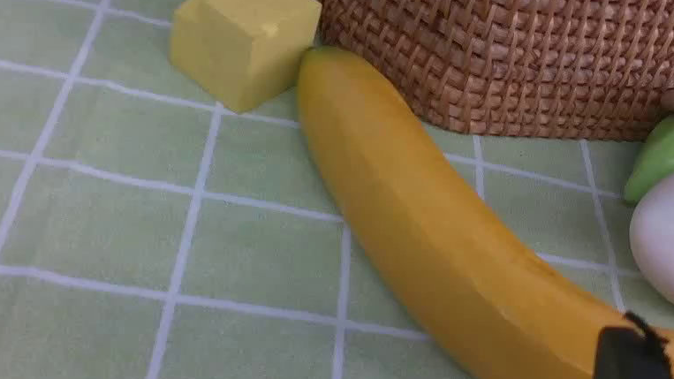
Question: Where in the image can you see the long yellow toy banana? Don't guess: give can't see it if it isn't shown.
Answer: (451, 250)

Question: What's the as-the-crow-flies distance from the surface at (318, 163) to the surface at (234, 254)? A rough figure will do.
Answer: 2 in

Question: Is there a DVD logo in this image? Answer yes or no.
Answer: no

